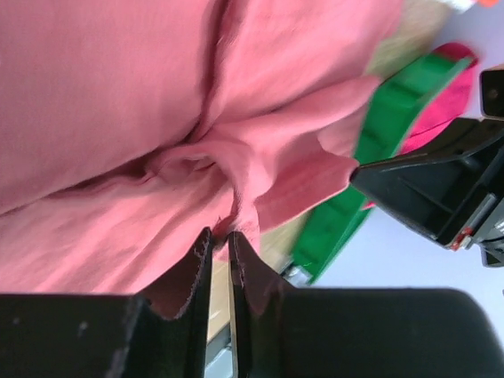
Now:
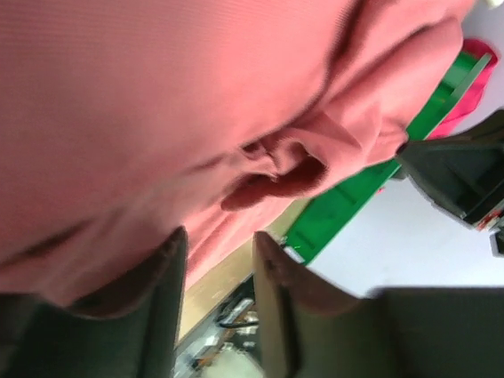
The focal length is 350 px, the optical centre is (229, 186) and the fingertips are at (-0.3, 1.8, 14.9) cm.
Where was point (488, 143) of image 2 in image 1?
[445, 157]
